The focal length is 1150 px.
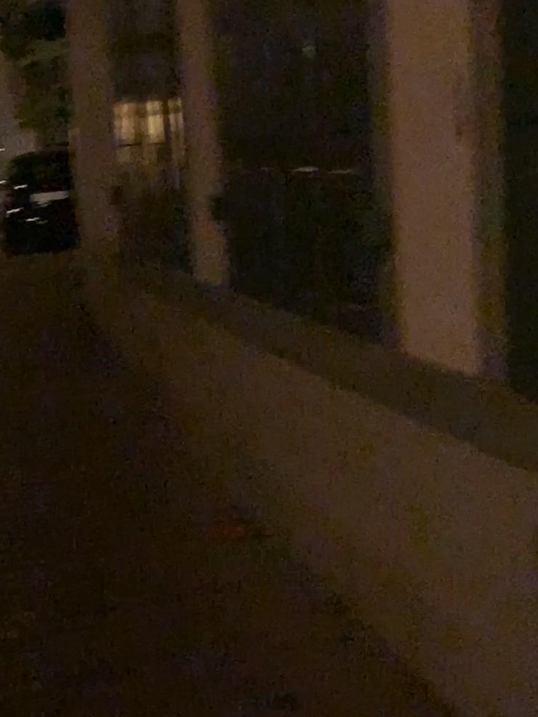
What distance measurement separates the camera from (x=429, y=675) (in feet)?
9.87

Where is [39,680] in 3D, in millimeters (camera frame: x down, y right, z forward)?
(892, -636, 3197)

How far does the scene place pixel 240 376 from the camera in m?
4.41

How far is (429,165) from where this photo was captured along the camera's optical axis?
2.88m

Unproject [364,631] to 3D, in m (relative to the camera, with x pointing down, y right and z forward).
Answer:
(0.78, 0.27, 3.38)

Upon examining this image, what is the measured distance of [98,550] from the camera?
13.6 ft

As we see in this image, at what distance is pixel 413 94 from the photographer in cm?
287

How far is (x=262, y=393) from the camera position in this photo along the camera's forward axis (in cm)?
427

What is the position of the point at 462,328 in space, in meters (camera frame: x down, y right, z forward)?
(-0.08, 0.47, 2.86)

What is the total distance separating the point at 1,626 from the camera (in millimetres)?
3560

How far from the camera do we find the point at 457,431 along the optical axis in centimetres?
286

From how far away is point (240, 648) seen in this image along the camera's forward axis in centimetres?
334
